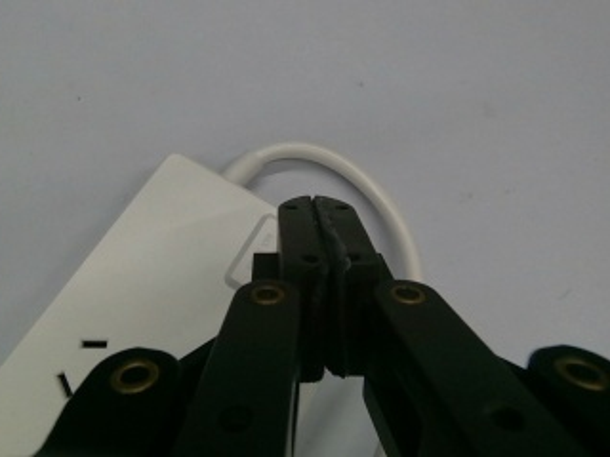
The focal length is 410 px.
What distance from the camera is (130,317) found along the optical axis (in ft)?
0.414

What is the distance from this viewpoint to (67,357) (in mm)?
120

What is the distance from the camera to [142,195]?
0.141 m

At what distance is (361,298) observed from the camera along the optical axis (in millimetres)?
81

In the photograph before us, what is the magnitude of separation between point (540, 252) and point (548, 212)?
0.068 ft

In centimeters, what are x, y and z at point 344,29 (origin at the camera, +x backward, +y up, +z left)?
(-21.4, 10.3, -2.0)

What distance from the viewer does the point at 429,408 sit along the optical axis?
2.26 inches

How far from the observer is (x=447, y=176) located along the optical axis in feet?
0.622

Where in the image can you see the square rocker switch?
(260, 244)

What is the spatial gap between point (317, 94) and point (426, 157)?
0.192ft

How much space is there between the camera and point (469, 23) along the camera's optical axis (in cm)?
22.8

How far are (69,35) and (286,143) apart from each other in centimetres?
12.0

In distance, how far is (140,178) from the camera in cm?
16.9

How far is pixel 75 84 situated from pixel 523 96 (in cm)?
21.7

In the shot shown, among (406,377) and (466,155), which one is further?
(466,155)

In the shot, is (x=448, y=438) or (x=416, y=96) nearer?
(x=448, y=438)

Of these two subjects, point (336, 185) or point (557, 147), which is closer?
point (336, 185)

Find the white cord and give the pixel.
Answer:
(357, 179)

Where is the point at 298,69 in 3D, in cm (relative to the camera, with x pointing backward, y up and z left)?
(-20.1, 7.8, 0.3)
